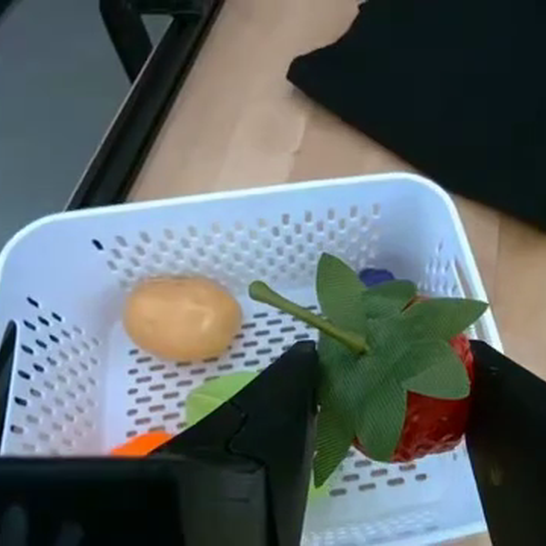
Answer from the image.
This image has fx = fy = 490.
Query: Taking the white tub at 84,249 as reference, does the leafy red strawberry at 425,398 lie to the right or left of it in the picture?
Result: right
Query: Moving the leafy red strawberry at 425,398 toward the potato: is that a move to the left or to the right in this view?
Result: left
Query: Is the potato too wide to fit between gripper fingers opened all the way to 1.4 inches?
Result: yes
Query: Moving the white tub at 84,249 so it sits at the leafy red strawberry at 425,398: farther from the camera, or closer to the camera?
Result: closer
